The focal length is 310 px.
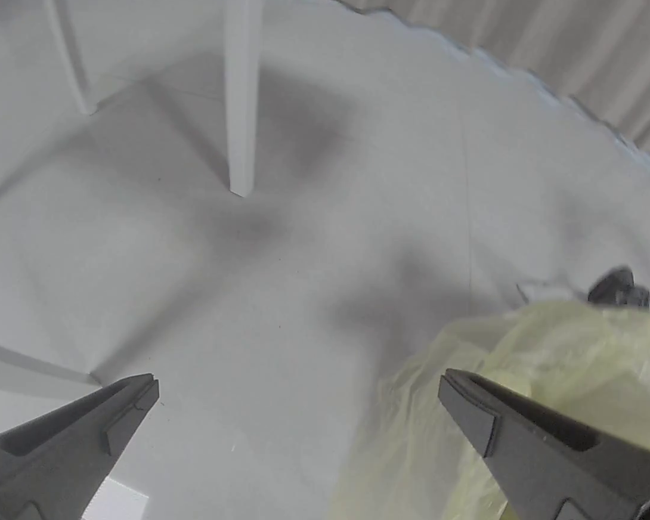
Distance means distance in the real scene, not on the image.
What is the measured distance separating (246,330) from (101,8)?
3.297 feet

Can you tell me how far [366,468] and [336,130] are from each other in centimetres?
54.4

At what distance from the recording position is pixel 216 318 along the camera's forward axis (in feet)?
1.185

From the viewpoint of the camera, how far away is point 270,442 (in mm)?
322

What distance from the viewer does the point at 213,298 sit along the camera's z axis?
0.369 metres

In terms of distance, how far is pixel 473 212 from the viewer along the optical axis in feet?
1.896

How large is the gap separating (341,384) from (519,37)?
4.238 feet

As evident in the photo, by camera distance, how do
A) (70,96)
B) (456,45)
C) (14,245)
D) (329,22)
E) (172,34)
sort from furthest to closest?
1. (456,45)
2. (329,22)
3. (172,34)
4. (70,96)
5. (14,245)

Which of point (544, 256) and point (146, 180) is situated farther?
point (544, 256)

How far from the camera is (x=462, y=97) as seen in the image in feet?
2.605

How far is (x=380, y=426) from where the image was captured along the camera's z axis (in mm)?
360

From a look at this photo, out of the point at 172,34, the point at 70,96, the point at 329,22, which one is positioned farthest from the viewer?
the point at 329,22

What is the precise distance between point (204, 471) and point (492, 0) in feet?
4.626

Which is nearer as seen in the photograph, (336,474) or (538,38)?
(336,474)

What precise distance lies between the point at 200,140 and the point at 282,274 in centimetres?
27.0

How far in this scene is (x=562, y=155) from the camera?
2.811ft

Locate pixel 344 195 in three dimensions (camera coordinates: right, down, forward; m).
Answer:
(0.033, -0.104, 0.499)

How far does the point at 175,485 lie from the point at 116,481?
2.58 inches

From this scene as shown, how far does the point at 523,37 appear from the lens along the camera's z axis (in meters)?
0.872

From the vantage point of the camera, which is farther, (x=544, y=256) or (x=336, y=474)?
(x=544, y=256)

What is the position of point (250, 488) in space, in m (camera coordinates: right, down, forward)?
(-0.075, 0.252, 0.293)

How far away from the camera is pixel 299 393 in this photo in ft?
1.165

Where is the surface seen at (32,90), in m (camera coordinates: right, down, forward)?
(-0.591, -0.334, 0.401)
